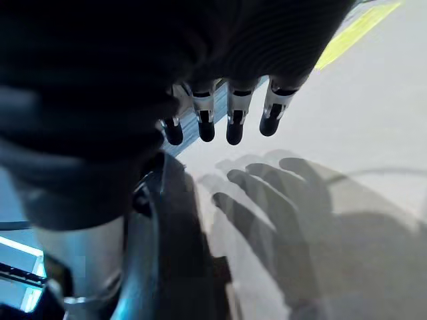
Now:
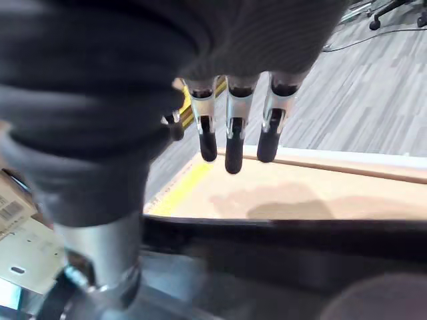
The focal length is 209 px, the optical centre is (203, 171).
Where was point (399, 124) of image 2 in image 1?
out of view
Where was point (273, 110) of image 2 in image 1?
on the gripper
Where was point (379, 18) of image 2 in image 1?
out of view
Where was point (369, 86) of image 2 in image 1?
out of view
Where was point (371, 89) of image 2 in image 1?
out of view
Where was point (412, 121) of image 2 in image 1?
out of view
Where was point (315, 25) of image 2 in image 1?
on the gripper
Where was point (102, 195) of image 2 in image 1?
on the gripper
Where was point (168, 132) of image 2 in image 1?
on the gripper
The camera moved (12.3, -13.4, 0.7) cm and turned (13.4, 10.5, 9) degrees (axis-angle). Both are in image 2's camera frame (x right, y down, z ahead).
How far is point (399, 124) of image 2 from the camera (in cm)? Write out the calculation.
Match in image 1: out of view, so can't triangulate
Depth ≈ 75.9 cm
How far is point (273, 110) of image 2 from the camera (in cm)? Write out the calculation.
Match in image 1: it moves with the camera, so can't triangulate
Depth ≈ 12.0 cm
